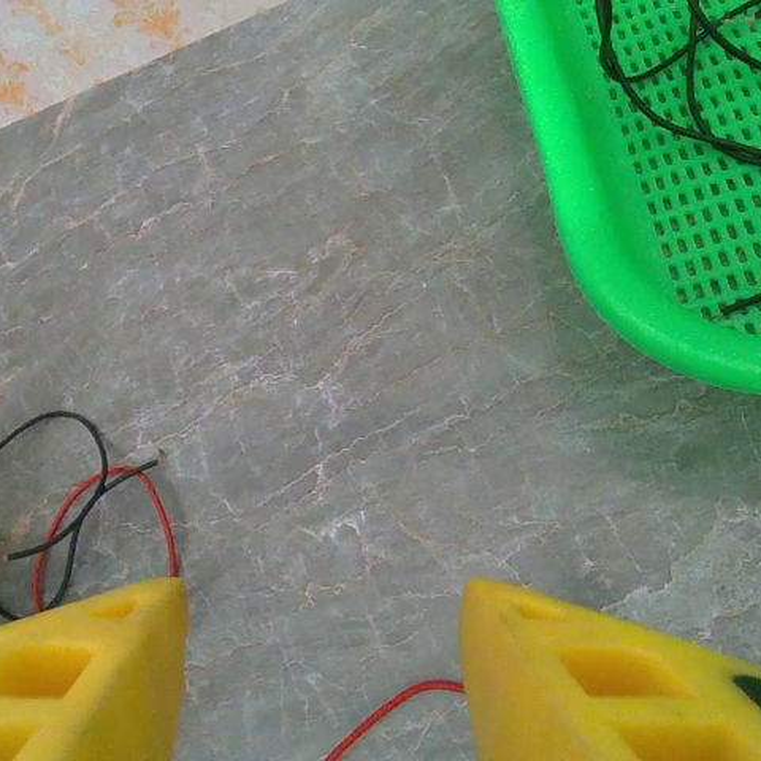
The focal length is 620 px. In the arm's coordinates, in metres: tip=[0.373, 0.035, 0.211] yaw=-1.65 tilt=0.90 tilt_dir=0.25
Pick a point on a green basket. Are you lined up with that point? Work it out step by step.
Green basket: at (677, 230)
Spot straight below the gripper: (502, 618)
Offset right in the picture ≈ 0.096 m
Offset up in the picture ≈ 0.163 m
Picture right, in the arm's axes = (cos(yaw), sin(yaw)) = (cos(-1.65), sin(-1.65)) = (-0.079, -0.997)
Picture up, in the arm's axes = (-sin(yaw), cos(yaw)) = (0.997, -0.079)
Move = offset right · picture right + offset up · picture up = 0.096 · (-0.079, -0.997) + 0.163 · (0.997, -0.079) = (0.155, -0.109) m
New position = tip + move = (0.373, 0.035) + (0.155, -0.109) = (0.528, -0.074) m
Distance to move = √(0.155² + (-0.109)²) = 0.189 m
Lined up (within 0.02 m)? 0.189 ≥ 0.02, so no
